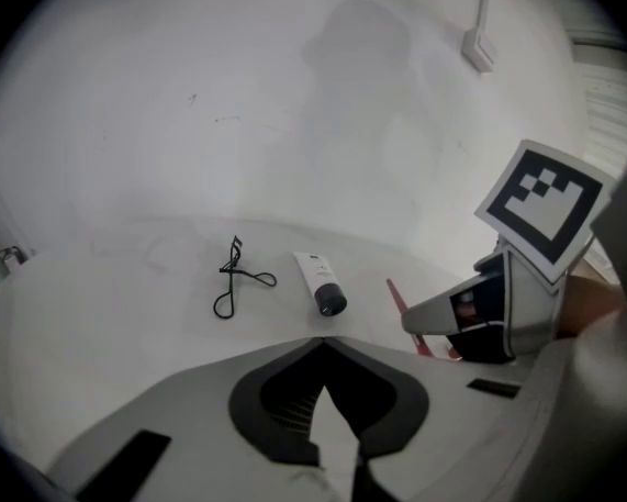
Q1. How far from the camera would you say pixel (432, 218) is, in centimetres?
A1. The depth is 39 cm.

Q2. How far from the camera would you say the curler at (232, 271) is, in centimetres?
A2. The depth is 19 cm.

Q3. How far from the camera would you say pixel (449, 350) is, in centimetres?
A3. The depth is 17 cm.

